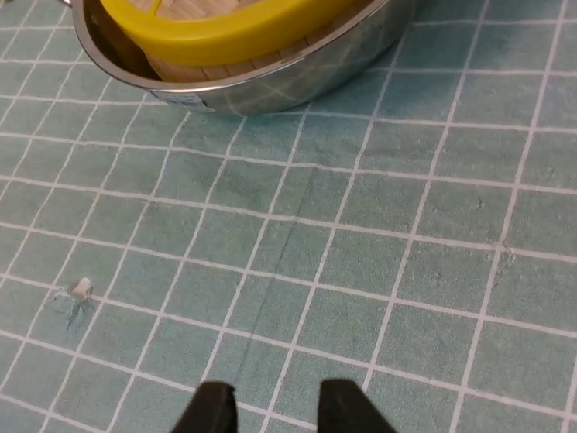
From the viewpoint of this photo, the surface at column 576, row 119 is forty-two centimetres away.
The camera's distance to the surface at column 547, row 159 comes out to forty-one centimetres.
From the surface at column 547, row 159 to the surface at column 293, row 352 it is eighteen centimetres.
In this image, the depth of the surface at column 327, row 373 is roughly forty centimetres.
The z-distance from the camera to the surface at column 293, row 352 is forty-one centimetres.
